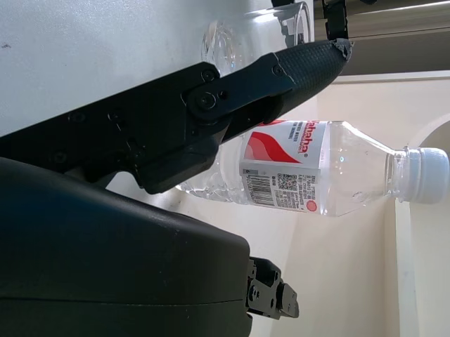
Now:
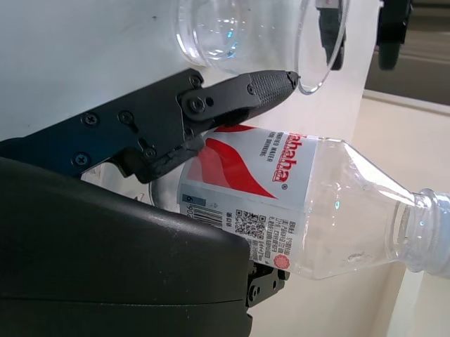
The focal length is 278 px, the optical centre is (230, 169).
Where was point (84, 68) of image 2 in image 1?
hidden
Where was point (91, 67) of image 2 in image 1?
hidden
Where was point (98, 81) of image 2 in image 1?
hidden
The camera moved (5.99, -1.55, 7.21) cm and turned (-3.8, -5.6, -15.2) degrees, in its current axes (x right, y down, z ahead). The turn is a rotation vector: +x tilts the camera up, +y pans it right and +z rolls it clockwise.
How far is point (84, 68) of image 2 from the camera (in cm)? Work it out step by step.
Same point in image 1: hidden, so can't triangulate
Estimated depth ≈ 13.1 cm
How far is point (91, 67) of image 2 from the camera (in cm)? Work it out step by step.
Same point in image 1: hidden, so can't triangulate
Estimated depth ≈ 13.3 cm
